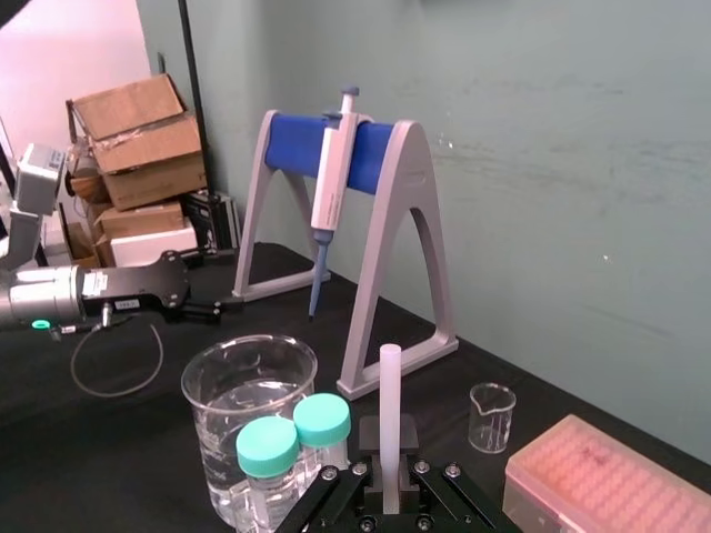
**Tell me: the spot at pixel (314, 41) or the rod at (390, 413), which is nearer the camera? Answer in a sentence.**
That would be the rod at (390, 413).

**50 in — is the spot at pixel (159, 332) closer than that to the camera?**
Yes.

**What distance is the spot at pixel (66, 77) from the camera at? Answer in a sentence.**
I'd estimate 83.3 in.

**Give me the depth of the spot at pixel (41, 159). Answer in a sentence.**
I'd say 13.0 in.

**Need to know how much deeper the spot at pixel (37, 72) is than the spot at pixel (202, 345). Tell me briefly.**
by 59.1 in

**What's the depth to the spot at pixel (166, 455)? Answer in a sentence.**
It's 15.3 in away.

